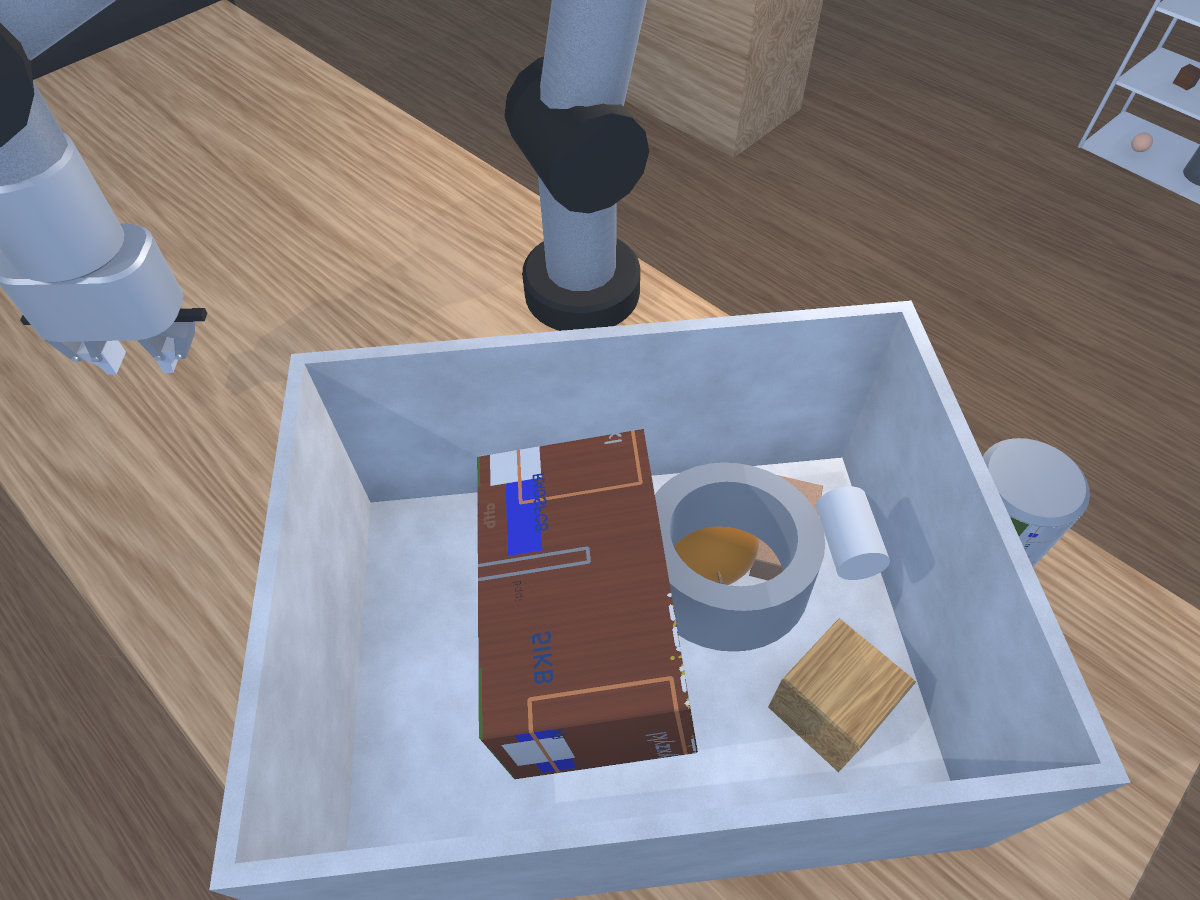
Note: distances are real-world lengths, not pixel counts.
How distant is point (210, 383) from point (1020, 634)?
65.7cm

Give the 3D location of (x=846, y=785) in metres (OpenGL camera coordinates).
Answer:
(0.157, -0.214, -0.515)

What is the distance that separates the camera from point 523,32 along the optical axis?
89.37 inches

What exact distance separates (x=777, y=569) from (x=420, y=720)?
0.268m

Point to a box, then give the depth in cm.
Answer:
(576, 611), 38.4 cm

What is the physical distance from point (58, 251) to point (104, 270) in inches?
1.15

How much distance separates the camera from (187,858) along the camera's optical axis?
1079mm

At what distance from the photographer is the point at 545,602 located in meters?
0.389

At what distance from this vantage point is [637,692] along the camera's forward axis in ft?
1.170

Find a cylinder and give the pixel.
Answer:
(852, 533)

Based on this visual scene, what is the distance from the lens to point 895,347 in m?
0.538

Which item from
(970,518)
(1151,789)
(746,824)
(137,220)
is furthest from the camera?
(137,220)

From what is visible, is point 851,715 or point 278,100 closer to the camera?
point 851,715

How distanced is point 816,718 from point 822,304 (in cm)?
128.4

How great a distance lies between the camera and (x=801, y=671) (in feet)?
1.637

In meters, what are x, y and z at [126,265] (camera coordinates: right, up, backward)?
(-0.307, 0.120, -0.525)

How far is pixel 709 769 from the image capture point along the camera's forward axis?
20.56 inches

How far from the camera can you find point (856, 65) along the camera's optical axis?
2.150 metres

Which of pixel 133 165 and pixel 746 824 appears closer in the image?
pixel 746 824
